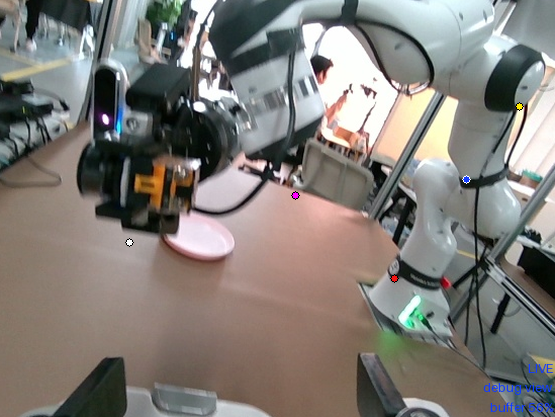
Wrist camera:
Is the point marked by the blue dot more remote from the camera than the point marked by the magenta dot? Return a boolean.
False
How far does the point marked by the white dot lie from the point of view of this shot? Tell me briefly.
It's roughly 87.7 cm from the lens.
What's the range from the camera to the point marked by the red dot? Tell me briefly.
About 111.5 cm from the camera.
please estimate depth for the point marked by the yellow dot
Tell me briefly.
I'd say 63.3 cm.
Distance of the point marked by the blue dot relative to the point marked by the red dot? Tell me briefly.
Around 38.8 cm, point to point.
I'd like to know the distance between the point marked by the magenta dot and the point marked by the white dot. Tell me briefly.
Straight line: 90.6 cm.
